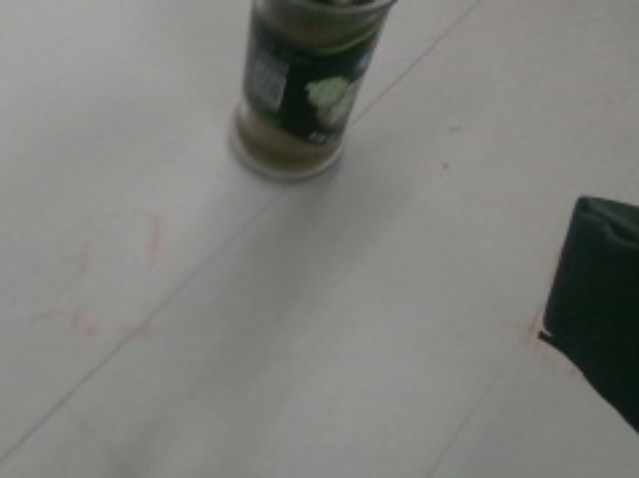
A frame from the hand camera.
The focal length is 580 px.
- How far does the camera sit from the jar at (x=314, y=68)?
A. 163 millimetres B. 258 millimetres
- A
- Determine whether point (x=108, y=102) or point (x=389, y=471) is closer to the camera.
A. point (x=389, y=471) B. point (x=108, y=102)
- A
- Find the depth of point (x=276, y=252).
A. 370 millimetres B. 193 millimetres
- B
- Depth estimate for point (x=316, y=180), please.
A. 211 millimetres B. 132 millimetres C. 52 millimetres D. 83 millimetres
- A
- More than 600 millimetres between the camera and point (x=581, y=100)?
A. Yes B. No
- B
